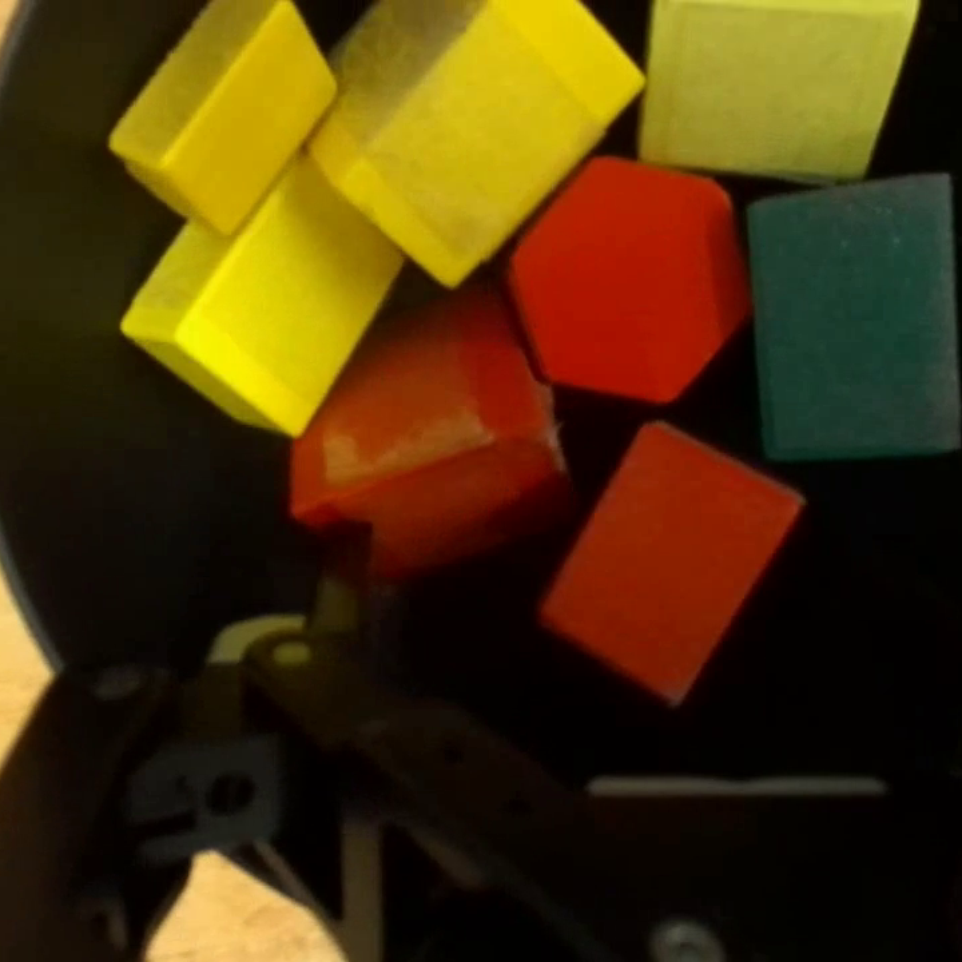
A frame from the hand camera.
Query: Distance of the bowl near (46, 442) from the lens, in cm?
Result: 12.9 cm.
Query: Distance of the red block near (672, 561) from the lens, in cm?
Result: 14.4 cm.
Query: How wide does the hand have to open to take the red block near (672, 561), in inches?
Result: Looks like 1.0 in.
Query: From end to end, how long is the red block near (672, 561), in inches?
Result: Roughly 1.4 in at its longest.
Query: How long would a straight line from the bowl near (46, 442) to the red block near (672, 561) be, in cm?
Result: Straight line: 8.9 cm.
